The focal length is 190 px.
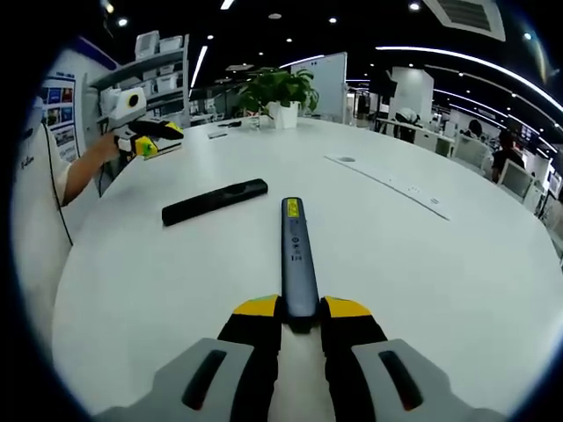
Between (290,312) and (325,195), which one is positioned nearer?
(290,312)

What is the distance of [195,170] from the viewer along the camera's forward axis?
34.2 cm

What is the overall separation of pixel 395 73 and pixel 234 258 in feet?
20.903

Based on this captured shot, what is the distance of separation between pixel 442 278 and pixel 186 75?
278.4 centimetres

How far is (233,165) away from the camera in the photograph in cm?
35.8

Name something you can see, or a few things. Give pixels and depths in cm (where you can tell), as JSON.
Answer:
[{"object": "potted plant", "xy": [277, 88], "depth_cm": 59.8}, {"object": "black remote", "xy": [215, 201], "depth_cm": 21.6}, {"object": "white table", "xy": [440, 290], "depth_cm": 12.2}, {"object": "long cable-slot strip", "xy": [387, 185]}, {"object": "slim grey laser pointer", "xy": [296, 256], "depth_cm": 14.5}]

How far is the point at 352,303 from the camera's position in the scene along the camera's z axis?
0.303 ft

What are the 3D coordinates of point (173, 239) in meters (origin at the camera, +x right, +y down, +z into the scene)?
(-0.138, 0.027, 0.172)

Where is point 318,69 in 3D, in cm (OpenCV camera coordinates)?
(18.6, -134.8, 130.4)

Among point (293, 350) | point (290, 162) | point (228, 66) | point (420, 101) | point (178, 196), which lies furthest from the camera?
point (228, 66)

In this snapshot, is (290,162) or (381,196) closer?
(381,196)

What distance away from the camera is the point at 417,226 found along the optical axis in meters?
0.202

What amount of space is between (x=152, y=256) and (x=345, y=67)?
62.39 inches

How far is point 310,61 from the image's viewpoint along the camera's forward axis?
4.448ft

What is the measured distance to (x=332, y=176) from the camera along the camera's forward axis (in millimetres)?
317

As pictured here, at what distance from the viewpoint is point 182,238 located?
174 mm

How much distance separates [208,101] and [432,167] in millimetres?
6471

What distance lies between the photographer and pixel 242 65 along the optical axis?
4416mm
